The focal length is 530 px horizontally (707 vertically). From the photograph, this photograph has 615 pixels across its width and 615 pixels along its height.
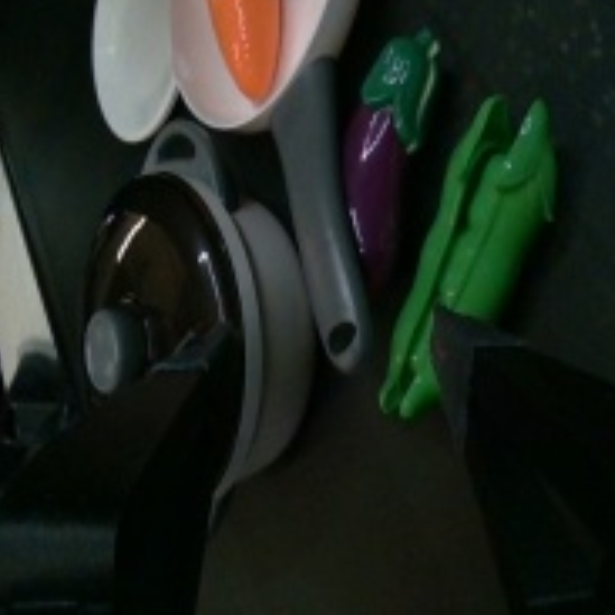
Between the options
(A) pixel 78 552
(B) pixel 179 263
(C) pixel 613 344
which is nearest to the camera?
(A) pixel 78 552

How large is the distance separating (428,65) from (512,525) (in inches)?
5.51

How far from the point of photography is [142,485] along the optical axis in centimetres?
8.0

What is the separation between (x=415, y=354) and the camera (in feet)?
0.62

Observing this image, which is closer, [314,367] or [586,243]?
[586,243]

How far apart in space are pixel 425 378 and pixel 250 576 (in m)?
0.15

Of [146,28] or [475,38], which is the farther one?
[146,28]

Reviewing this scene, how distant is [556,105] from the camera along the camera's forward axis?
18.0 cm

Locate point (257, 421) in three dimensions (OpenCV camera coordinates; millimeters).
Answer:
(-21, 36, 223)

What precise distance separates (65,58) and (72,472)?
46.9 centimetres

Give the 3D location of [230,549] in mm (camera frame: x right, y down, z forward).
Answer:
(-43, 101, 297)

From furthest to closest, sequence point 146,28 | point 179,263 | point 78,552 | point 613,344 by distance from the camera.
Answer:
point 146,28 → point 179,263 → point 613,344 → point 78,552

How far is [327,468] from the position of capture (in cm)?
24.9

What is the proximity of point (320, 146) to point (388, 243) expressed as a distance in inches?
1.68

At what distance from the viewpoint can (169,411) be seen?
0.318 feet

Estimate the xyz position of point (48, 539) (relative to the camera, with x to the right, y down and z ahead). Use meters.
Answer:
(-0.035, 0.024, 0.072)

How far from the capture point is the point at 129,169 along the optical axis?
38.4 centimetres

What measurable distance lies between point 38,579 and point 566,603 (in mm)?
93

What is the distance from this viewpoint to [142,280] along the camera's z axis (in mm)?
245

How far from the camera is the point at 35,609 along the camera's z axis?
0.235ft

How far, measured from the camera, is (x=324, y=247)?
8.51 inches

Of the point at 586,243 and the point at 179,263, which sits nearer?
the point at 586,243

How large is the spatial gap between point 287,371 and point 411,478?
0.06m
